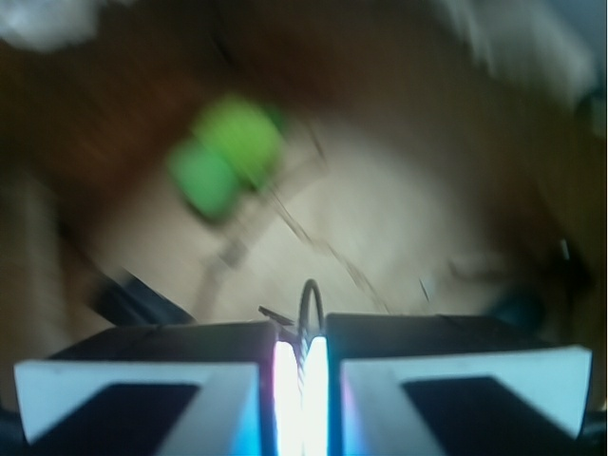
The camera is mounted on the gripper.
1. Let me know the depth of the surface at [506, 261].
6.4 inches
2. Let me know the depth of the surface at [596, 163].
3.6 inches
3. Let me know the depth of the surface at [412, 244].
7.1 inches
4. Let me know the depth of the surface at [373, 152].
7.5 inches
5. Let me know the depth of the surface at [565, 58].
3.3 inches
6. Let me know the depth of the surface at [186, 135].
7.7 inches
